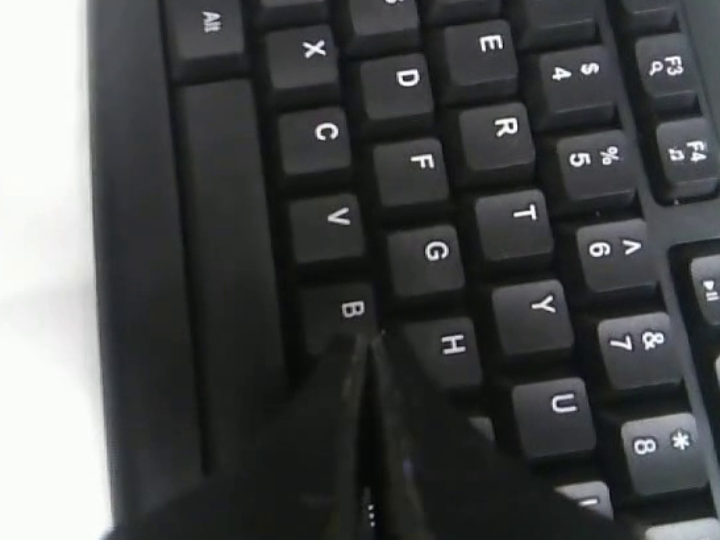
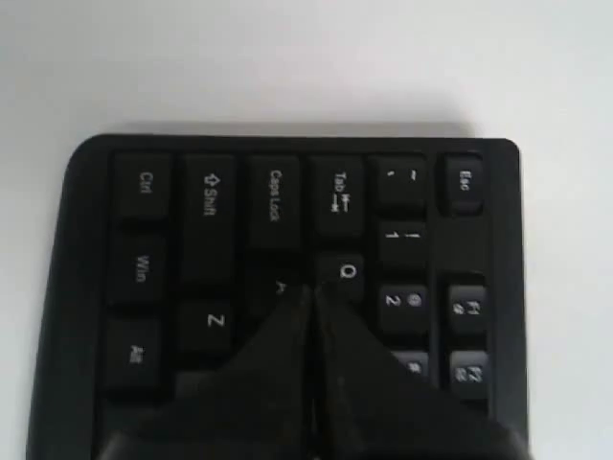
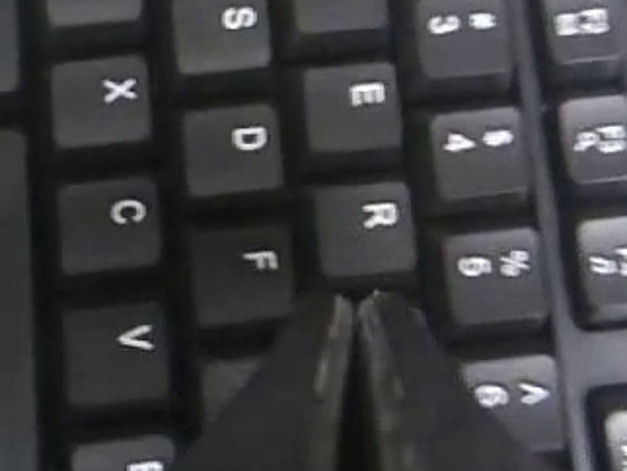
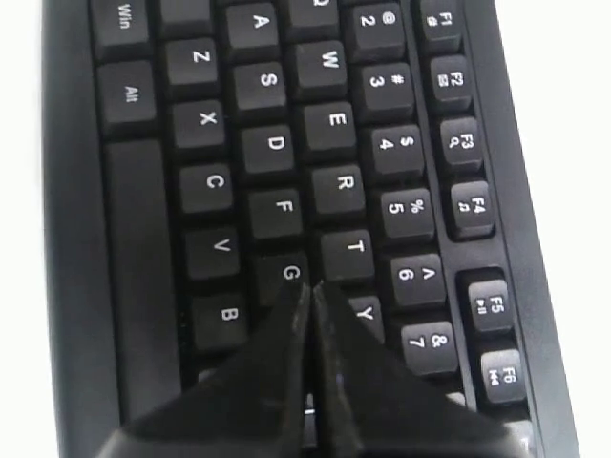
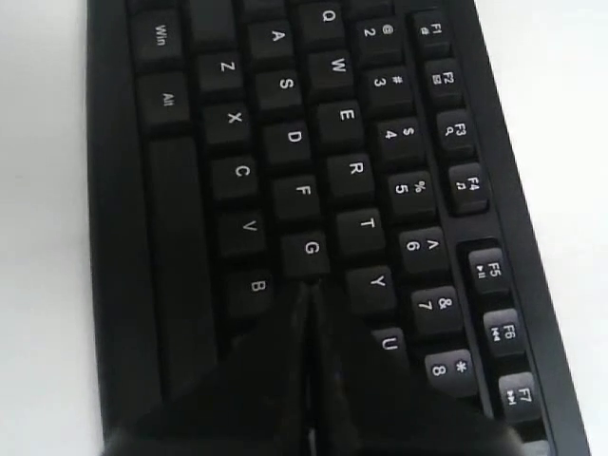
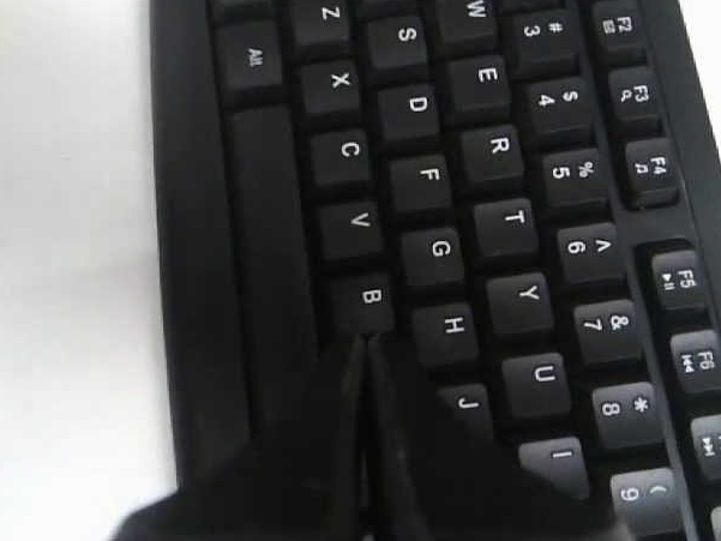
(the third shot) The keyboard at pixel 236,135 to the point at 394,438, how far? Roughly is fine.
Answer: 7 cm
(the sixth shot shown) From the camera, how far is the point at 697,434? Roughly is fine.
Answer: 14 cm
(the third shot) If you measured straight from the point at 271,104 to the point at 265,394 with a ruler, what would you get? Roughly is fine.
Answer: 7 cm
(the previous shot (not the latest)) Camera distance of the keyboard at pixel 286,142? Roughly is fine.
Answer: 16 cm
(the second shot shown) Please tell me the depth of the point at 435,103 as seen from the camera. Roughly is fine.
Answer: 17 cm
